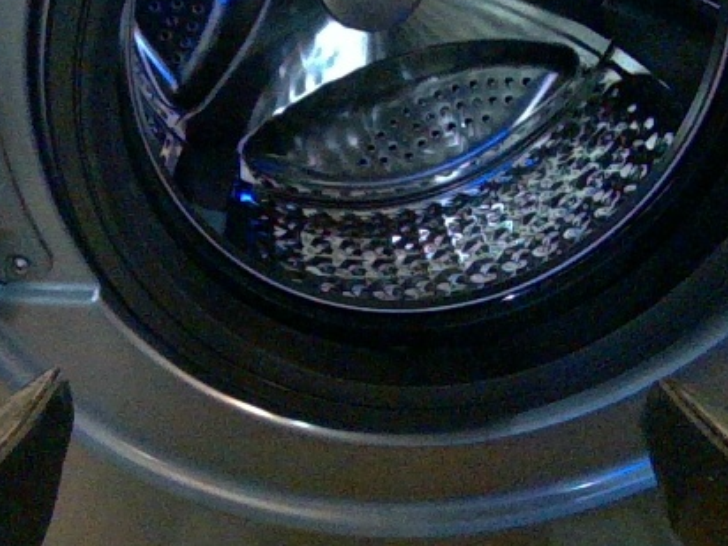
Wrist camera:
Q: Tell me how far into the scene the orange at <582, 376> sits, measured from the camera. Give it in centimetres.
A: No orange visible
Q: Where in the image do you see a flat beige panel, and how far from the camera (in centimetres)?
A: Not found
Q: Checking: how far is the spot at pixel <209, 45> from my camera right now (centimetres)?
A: 71.9 centimetres
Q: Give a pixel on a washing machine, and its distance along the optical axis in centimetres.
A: <251, 488>, 42.4 centimetres
